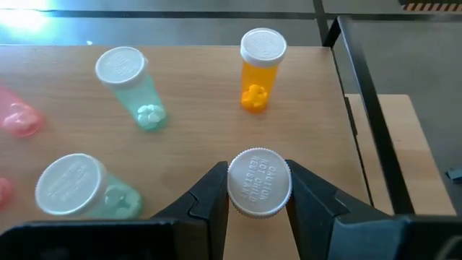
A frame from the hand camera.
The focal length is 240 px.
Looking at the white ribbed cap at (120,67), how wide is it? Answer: Just about 0.027 m.
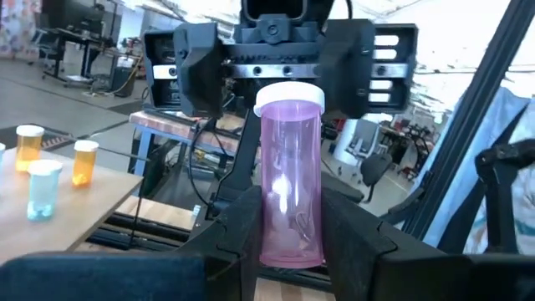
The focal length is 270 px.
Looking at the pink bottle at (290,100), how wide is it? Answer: Just about 0.021 m.
